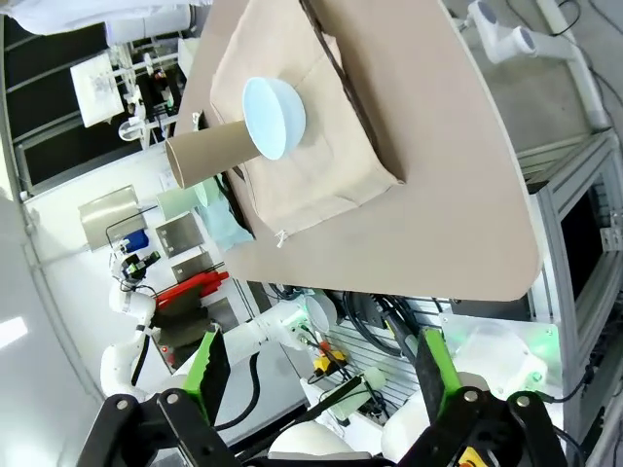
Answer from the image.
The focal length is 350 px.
Input: Find the distance between the point at (182, 342) and the point at (274, 171).
(A) 3.92m
(B) 1.81m
Output: (A) 3.92m
Input: I'd like the distance from the camera to the point at (196, 217).
(A) 7.87m
(B) 4.43m
Output: (B) 4.43m
Input: The point at (68, 166) vs the point at (121, 385): how much deeper into the scene is the first?
(A) 2.59m
(B) 1.62m
Output: (A) 2.59m
Input: Find the depth of the point at (473, 147).
(A) 0.28m
(B) 0.15m
Output: (A) 0.28m
Input: In terms of distance to the camera, which is greater: the point at (274, 171) or the point at (102, 269)?
(A) the point at (102, 269)
(B) the point at (274, 171)
Output: (A) the point at (102, 269)
Input: How far from the camera would you say the point at (182, 342) is?
(A) 7.40m
(B) 2.13m
(C) 3.97m
Output: (C) 3.97m
Input: Next, the distance between the point at (102, 269) and the point at (121, 385).
(A) 3.35m
(B) 1.56m
Output: (A) 3.35m
